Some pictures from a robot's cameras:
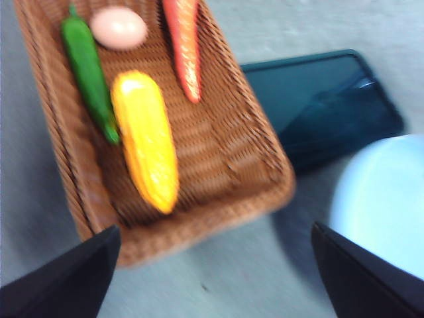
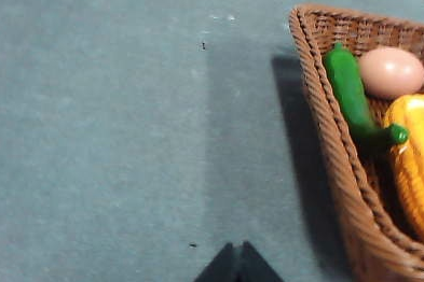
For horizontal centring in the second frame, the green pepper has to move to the left.
